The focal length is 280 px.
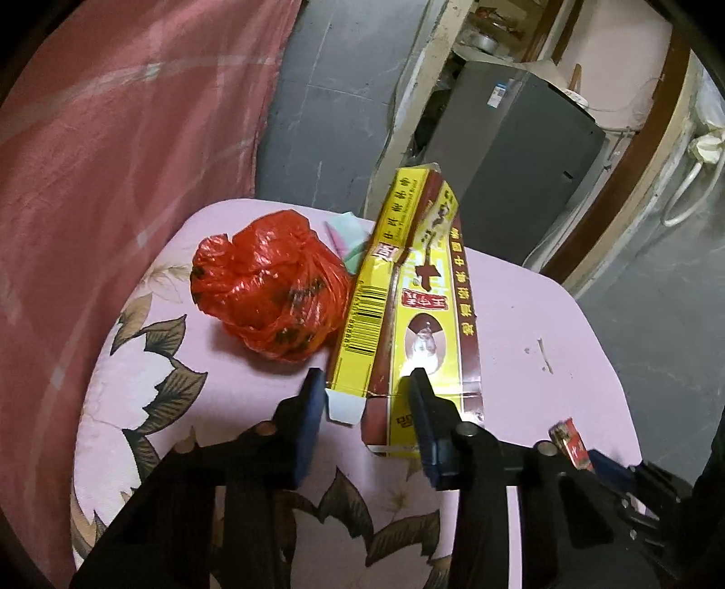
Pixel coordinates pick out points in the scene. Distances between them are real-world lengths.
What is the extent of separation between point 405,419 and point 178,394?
0.11 m

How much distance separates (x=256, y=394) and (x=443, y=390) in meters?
0.09

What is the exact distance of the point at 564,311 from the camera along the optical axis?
10.47 inches

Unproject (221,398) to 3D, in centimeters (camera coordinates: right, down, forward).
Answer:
(-6.5, 4.3, 11.1)

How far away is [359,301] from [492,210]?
3.253 feet

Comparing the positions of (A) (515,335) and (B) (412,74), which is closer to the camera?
(A) (515,335)

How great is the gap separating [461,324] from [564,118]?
3.392 ft

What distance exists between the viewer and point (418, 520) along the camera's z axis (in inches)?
3.86

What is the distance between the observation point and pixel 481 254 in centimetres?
27.8

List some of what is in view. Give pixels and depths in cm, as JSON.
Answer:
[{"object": "worktop", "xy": [534, 317], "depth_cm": 23.5}]

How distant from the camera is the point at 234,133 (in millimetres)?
226

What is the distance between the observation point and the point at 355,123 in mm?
405

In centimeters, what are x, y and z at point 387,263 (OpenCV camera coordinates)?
(1.2, -2.1, 13.5)

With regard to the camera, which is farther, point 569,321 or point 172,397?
point 569,321

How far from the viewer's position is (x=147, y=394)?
0.10 m

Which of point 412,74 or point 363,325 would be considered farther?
point 412,74

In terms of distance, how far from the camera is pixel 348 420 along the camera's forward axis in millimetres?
118

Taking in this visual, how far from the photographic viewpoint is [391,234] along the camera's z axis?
0.14 m
